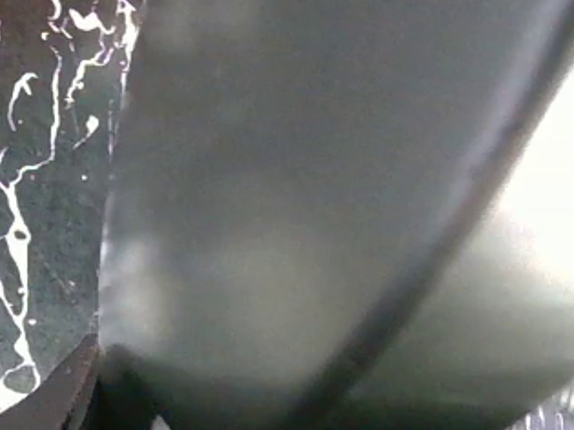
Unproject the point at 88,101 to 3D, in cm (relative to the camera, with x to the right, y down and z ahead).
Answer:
(-9.2, -5.3, 32.4)

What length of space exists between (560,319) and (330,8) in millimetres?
34

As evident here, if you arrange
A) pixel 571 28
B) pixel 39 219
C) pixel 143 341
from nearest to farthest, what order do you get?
pixel 571 28 < pixel 143 341 < pixel 39 219

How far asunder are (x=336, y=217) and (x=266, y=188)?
11 millimetres

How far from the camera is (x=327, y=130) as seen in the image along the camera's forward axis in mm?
68

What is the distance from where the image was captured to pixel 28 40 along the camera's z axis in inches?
11.85

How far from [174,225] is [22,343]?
8.95 inches

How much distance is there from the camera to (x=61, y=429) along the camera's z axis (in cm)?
8.9

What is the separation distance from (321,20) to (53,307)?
0.262 m

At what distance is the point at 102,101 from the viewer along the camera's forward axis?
33.1cm

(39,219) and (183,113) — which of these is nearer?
(183,113)

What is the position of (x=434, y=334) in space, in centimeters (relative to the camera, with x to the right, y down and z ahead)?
(1.2, 1.0, 6.2)

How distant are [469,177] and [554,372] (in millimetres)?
22

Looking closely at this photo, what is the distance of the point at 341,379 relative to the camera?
0.065 m

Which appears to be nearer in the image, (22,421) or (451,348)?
(451,348)

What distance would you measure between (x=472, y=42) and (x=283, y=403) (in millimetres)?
37

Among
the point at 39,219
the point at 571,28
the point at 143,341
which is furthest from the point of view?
the point at 39,219

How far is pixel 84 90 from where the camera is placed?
0.323 m

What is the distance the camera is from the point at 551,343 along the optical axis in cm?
6.4

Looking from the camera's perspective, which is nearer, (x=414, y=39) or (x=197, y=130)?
(x=414, y=39)

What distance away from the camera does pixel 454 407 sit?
67 millimetres

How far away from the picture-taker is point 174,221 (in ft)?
0.294

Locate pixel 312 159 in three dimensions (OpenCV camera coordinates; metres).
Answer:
(0.002, -0.005, 0.069)
